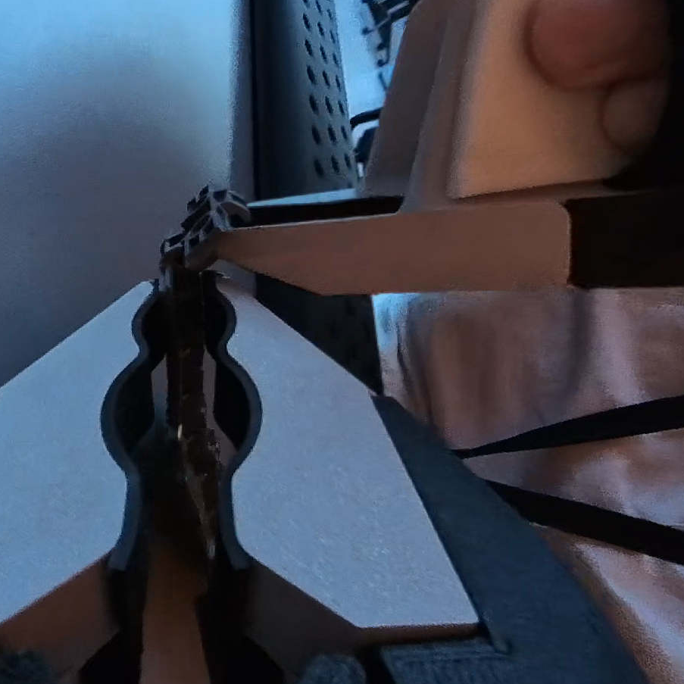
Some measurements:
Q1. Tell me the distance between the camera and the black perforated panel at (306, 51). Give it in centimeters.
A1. About 32.6 centimetres.

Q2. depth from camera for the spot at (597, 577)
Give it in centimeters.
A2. About 31.7 centimetres.

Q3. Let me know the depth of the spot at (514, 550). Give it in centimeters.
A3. About 7.9 centimetres.

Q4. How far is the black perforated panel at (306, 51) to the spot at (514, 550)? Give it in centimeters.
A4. About 30.8 centimetres.

